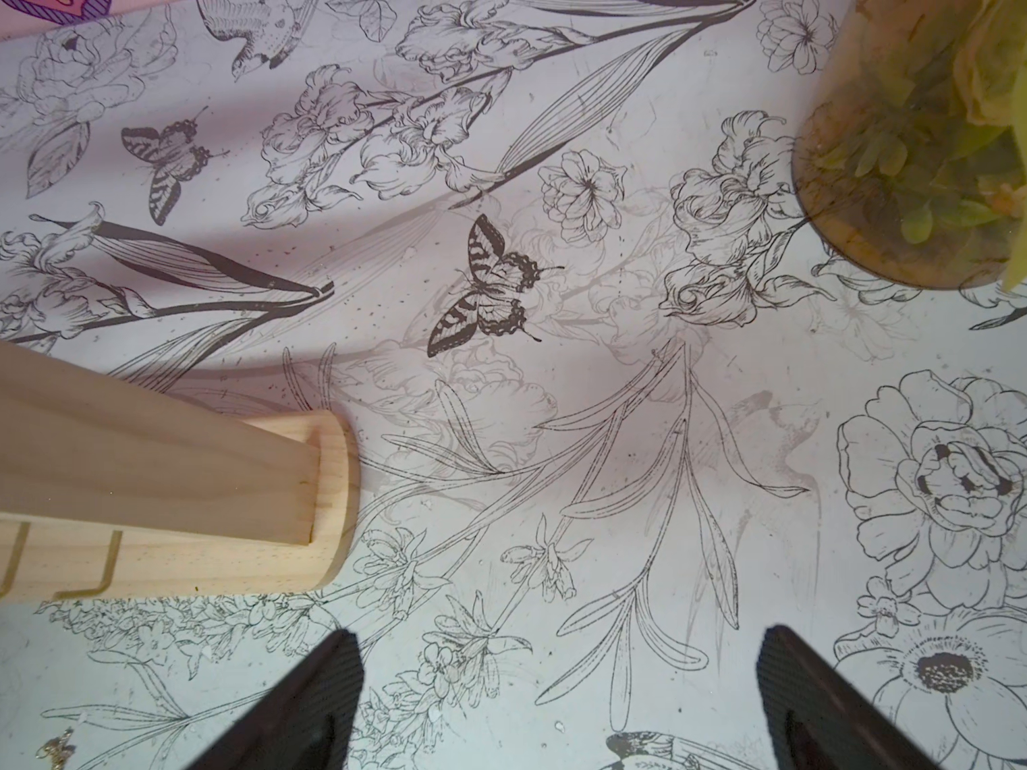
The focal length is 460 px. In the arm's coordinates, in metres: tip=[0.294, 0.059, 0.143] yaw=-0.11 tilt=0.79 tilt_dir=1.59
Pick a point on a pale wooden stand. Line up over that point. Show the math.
Pale wooden stand: pixel (94, 490)
Where the gripper would land: (594, 601)
Offset right in the image: about -0.146 m
Offset up in the image: about 0.035 m
Image right, in the arm's axes = (cos(yaw), sin(yaw)) = (cos(-0.11), sin(-0.11)) = (0.994, -0.110)
Image up, in the arm's axes = (-sin(yaw), cos(yaw)) = (0.110, 0.994)
Move = offset right * image right + offset up * image up = -0.146 * (0.994, -0.110) + 0.035 * (0.110, 0.994) = (-0.141, 0.051) m
Goal = tip + move = (0.294, 0.059) + (-0.141, 0.051) = (0.153, 0.110) m
Distance to move = sqrt((-0.141)^2 + 0.051^2) = 0.150 m
Lined up before the move (within 0.02 m)? 0.150 >= 0.02, so no
